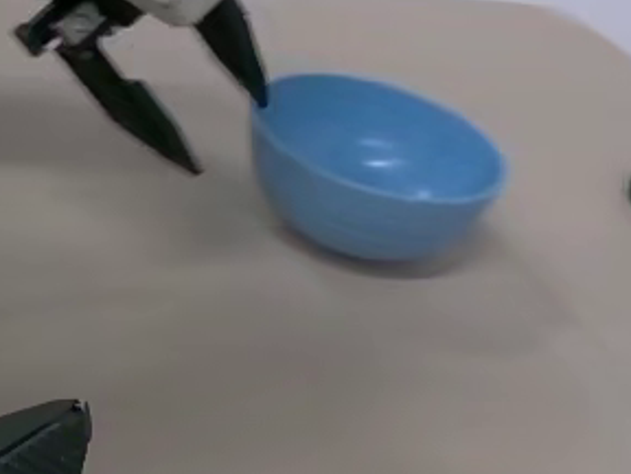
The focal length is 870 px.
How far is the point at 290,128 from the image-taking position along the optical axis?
1.457ft

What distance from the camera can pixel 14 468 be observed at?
0.07m

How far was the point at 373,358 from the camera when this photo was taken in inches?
13.76

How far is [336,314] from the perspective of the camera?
0.37 m

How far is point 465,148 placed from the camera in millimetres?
463

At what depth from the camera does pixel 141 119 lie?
369 millimetres

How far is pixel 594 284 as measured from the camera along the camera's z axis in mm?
443
